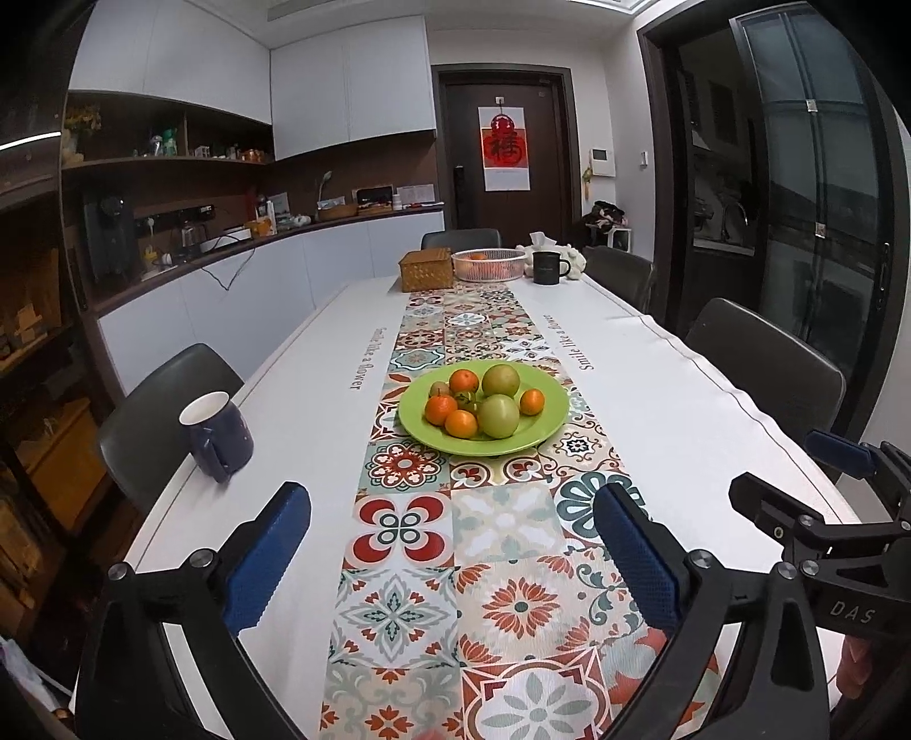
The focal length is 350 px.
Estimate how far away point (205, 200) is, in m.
1.40
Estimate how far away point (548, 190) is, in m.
2.25
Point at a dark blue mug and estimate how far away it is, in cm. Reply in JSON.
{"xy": [220, 435], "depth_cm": 35.6}
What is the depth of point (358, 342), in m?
0.72
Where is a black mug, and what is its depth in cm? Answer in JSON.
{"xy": [545, 263], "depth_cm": 99.7}
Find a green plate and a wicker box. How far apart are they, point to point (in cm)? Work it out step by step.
Green plate: pixel (533, 430), depth ≈ 40.0 cm
Wicker box: pixel (428, 268), depth ≈ 102.1 cm
Gap across the image ≈ 44.4 cm
Depth gap = 102.1 − 40.0 = 62.1 cm
Total distance = √(gap across the image² + depth gap²) = √(44.4² + 62.1²) = 76.3 cm
